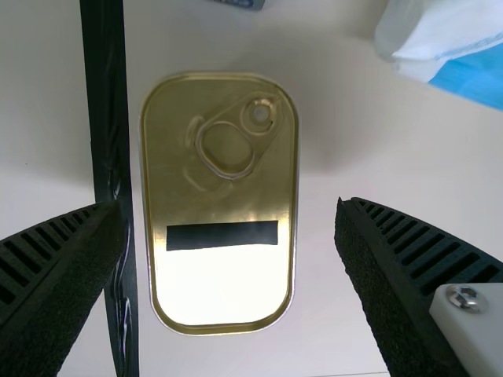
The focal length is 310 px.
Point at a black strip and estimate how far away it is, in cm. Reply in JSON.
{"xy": [102, 16], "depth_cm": 13.5}
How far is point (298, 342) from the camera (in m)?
0.193
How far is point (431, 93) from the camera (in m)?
0.163
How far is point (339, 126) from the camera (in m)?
0.161
